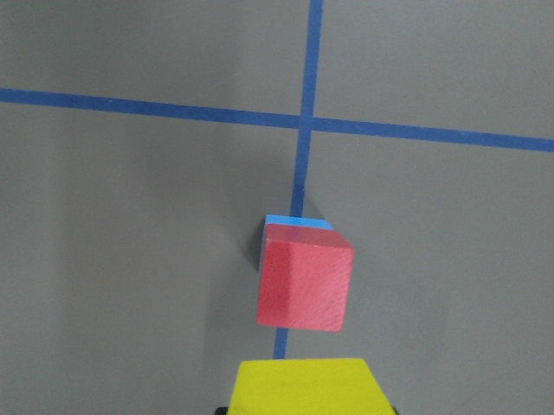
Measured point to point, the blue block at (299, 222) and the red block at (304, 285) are 0.069 m apart.
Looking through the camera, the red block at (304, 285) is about 0.219 m away.
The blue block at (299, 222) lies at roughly 0.279 m from the camera.
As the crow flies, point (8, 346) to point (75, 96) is 0.199 m.
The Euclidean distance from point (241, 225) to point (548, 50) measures 0.259 m.
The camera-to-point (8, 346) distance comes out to 0.308 m.
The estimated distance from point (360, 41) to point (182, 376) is 0.287 m.
